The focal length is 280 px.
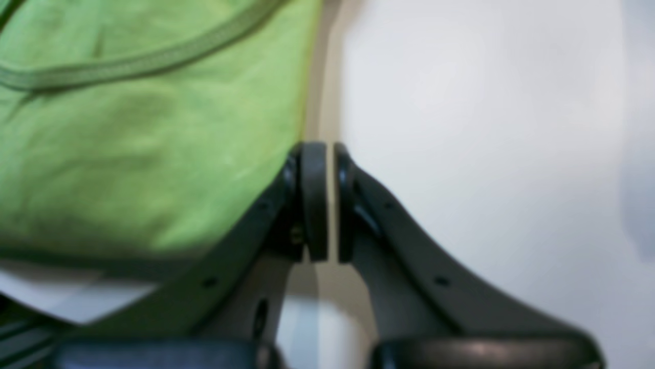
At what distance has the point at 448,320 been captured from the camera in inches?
1.89

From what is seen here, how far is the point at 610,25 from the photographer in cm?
15.2

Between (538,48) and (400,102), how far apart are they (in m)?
0.082

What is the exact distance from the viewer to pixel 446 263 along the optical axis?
0.062 m

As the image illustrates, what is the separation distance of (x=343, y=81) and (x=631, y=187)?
0.160 metres

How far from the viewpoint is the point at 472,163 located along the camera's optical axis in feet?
0.470

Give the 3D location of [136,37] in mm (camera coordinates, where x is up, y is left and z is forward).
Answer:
(65, 85, 123)

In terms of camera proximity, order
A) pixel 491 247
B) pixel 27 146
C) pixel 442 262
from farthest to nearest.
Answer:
pixel 491 247
pixel 27 146
pixel 442 262

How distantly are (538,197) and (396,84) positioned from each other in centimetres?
9.3

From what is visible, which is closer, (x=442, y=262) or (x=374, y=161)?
(x=442, y=262)

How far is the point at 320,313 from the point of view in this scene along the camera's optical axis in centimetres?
13.6

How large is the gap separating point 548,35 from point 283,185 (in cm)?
16.7

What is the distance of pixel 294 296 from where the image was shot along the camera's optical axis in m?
0.136

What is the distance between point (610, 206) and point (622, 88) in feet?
0.212

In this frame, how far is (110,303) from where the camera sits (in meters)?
0.133

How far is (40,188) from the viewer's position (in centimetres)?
11.0

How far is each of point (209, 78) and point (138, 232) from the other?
0.240ft

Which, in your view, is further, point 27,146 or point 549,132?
point 549,132

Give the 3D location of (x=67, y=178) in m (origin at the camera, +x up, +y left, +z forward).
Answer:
(0.003, 0.104, 0.111)

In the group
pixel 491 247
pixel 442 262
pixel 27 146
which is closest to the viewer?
pixel 442 262

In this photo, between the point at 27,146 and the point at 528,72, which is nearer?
the point at 27,146

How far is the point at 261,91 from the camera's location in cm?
12.8

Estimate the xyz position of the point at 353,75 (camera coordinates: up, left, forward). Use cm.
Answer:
(5.7, -1.3, 14.6)
